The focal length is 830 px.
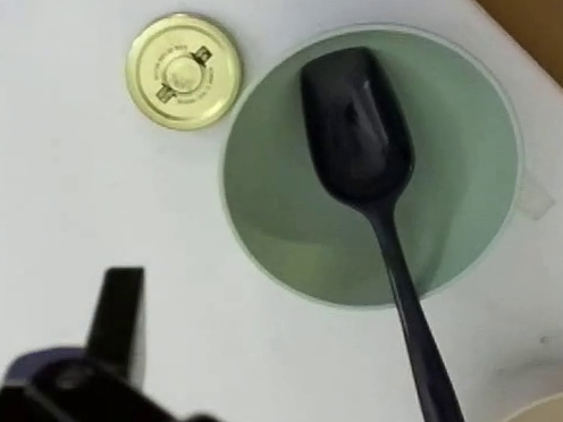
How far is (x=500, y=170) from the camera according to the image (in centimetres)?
43.9

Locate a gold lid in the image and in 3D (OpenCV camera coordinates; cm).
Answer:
(184, 72), at (-5.6, -8.0, 47.3)

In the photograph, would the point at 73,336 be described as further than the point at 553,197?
Yes

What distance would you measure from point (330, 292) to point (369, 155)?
0.263 ft

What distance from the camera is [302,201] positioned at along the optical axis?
476mm

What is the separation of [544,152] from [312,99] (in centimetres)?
14.4

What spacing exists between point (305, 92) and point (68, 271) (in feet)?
0.645

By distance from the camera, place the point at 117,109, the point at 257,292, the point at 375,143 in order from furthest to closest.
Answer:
the point at 257,292 > the point at 117,109 > the point at 375,143

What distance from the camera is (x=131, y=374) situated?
0.128 meters

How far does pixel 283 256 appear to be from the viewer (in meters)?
0.466

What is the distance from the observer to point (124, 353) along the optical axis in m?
0.124

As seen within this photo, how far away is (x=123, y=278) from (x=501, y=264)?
0.402 meters

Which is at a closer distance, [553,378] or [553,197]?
[553,197]

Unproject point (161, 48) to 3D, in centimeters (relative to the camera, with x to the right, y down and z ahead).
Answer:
(-6.8, -9.3, 46.9)

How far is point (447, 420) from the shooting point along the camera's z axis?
419 millimetres

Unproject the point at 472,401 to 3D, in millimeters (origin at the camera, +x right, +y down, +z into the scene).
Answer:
(123, 124, 552)

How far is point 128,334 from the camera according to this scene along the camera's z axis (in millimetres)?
128

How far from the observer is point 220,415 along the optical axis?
561mm
